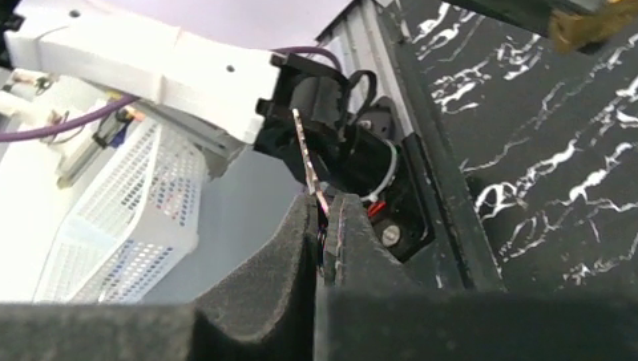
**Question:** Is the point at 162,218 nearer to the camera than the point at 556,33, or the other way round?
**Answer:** the point at 556,33

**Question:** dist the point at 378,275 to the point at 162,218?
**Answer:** 707 mm

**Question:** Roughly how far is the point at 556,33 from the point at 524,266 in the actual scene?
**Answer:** 233 mm

